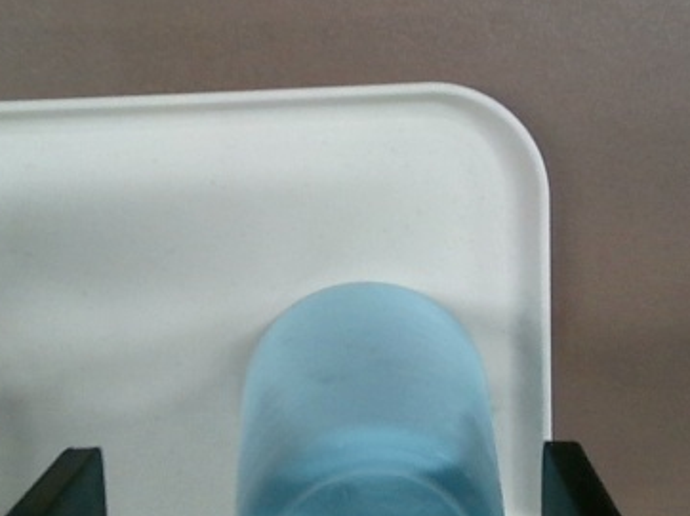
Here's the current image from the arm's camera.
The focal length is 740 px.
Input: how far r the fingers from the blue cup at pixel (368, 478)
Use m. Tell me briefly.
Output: From the end effector fingertips to the blue cup at pixel (368, 478) it is 0.029 m.
